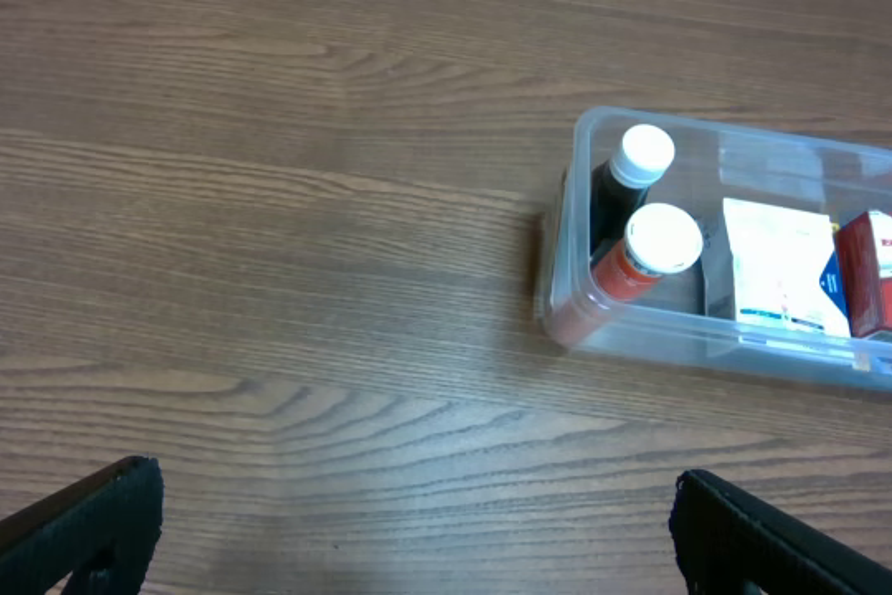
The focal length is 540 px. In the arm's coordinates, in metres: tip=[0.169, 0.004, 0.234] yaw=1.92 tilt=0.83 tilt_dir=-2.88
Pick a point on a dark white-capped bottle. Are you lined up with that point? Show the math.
Dark white-capped bottle: pixel (628, 174)
Where the gripper would land if lowered straight down: (373, 501)
Offset right in the image ≈ 0.130 m
Offset up in the image ≈ 0.168 m
Image right, in the arm's axes = (cos(yaw), sin(yaw)) = (cos(1.92), sin(1.92)) = (-0.342, 0.940)
Image up, in the arm's axes = (-sin(yaw), cos(yaw)) = (-0.940, -0.342)
Move = offset right × image right + offset up × image up = 0.130 × (-0.342, 0.940) + 0.168 × (-0.940, -0.342) = (-0.202, 0.065) m
New position = tip + move = (0.169, 0.004) + (-0.202, 0.065) = (-0.033, 0.069) m
Length of the move = √((-0.202)² + 0.065²) = 0.212 m
Lined up (within 0.02 m)? 0.212 ≥ 0.02, so no
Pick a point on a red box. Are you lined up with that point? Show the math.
Red box: pixel (884, 242)
Where the gripper would land if lowered straight down: (373, 501)
Offset right in the image ≈ 0.323 m
Offset up in the image ≈ 0.158 m
Image right, in the arm's axes = (cos(yaw), sin(yaw)) = (cos(1.92), sin(1.92)) = (-0.342, 0.940)
Image up, in the arm's axes = (-sin(yaw), cos(yaw)) = (-0.940, -0.342)
Move = offset right × image right + offset up × image up = 0.323 × (-0.342, 0.940) + 0.158 × (-0.940, -0.342) = (-0.259, 0.250) m
New position = tip + move = (0.169, 0.004) + (-0.259, 0.250) = (-0.090, 0.254) m
Length of the move = √((-0.259)² + 0.250²) = 0.360 m
Lined up (within 0.02 m)? 0.360 ≥ 0.02, so no
